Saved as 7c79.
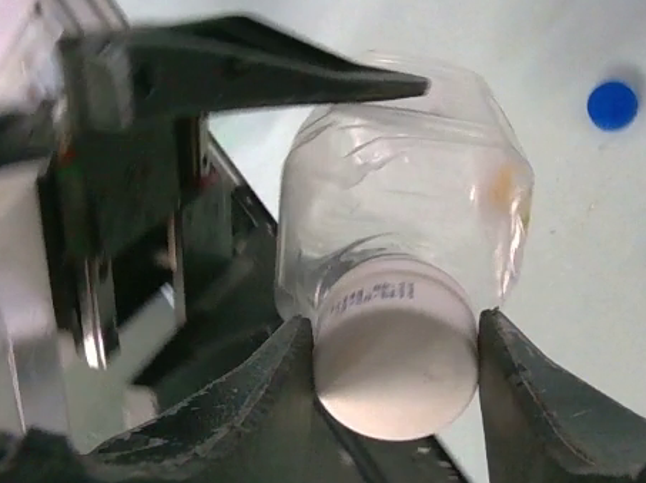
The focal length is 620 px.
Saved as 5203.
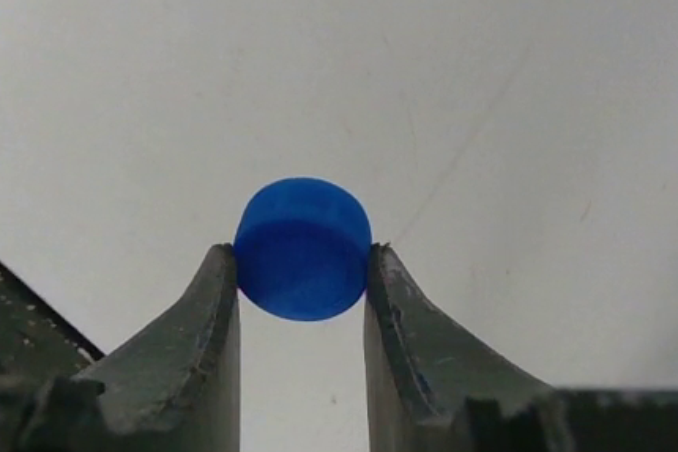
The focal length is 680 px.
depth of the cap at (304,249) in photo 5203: 0.133 metres.
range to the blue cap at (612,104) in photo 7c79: 0.385 metres.
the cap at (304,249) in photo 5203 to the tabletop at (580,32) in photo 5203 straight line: 0.254 metres.
